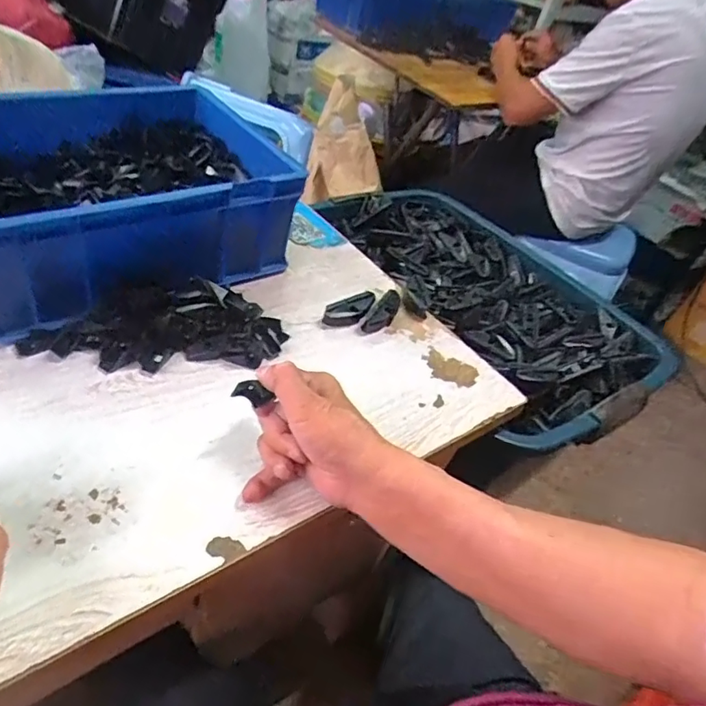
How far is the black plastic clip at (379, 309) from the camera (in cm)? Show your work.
Opposite edges: (397, 291), (366, 333)
Actual size ~ 5.9 cm
Size in the image = sqrt((397 - 366)**2 + (333 - 291)**2) = 52 px
Focal length ~ 520 px
Depth = focal length * actual size / size in the image = 520 * 5.9 / 52 = 59.0 cm
